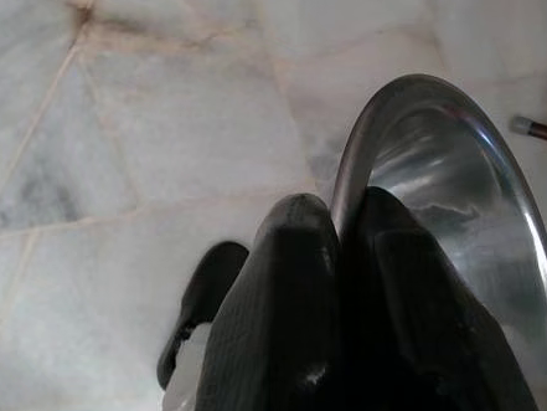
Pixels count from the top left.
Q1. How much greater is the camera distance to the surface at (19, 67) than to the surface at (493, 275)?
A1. 18 inches.

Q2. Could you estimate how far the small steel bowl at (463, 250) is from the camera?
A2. 7 inches.

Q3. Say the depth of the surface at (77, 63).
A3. 26 inches.

